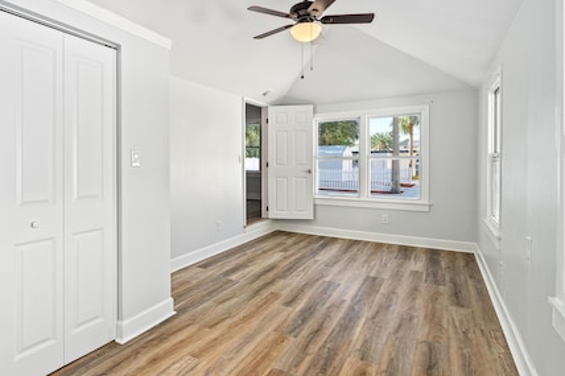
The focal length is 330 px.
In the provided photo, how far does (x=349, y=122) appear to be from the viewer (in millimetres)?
5515

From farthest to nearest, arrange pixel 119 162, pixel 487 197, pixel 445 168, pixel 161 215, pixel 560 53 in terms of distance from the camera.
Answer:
1. pixel 445 168
2. pixel 487 197
3. pixel 161 215
4. pixel 119 162
5. pixel 560 53

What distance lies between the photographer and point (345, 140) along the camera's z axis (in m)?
5.54

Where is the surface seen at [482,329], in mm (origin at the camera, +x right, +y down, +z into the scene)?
(1455, 1032, 2747)

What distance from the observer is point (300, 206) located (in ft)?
18.5

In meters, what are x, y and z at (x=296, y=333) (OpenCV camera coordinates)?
(0.08, 1.06, 2.56)

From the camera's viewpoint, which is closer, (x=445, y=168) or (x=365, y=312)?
(x=365, y=312)

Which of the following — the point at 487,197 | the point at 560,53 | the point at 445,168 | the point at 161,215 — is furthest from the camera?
the point at 445,168

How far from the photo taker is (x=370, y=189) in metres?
5.42

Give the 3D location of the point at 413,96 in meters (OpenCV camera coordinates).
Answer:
(1.87, -1.36, 4.99)

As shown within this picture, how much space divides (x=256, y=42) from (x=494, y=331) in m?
3.45

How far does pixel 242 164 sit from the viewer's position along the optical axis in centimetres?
503

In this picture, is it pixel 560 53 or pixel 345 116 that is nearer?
pixel 560 53

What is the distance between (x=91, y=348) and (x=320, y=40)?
414 centimetres

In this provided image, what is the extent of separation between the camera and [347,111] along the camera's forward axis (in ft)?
17.6

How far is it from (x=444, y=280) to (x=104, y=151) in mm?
3547

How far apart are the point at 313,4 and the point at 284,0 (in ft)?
3.27

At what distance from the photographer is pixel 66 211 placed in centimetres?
194

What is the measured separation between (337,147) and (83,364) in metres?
4.53

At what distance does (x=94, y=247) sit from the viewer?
2140 millimetres

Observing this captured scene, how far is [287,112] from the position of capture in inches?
219

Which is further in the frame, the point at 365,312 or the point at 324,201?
the point at 324,201

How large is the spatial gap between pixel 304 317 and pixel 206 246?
1913 mm
